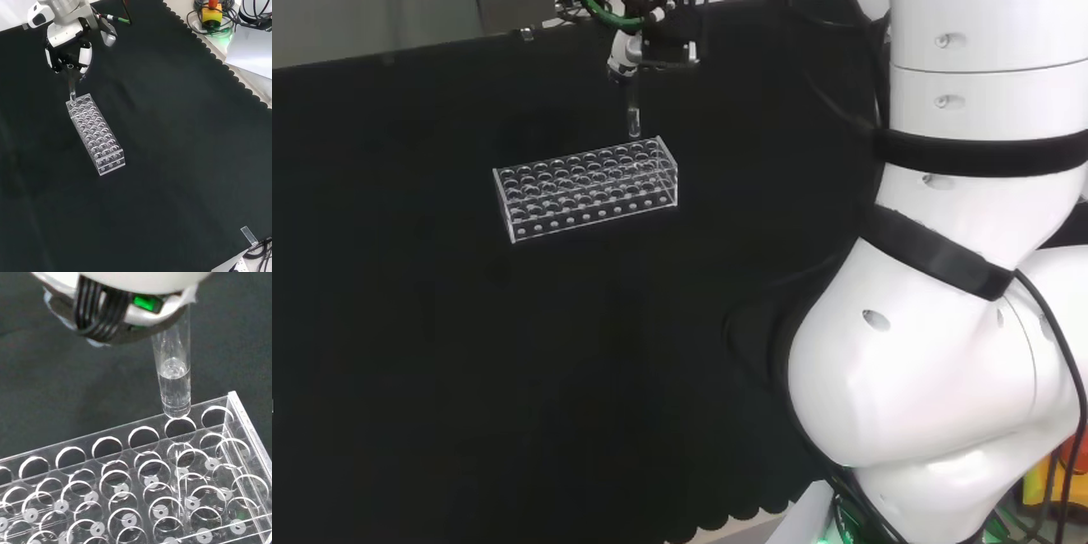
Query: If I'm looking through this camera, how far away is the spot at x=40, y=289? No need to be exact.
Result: Estimated at 44 centimeters.
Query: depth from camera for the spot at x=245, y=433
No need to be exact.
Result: About 24 centimeters.
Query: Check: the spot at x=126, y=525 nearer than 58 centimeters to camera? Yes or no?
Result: Yes
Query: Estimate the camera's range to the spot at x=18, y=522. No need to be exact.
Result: 29 centimeters or so.
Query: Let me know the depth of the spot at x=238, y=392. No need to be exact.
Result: About 34 centimeters from the camera.
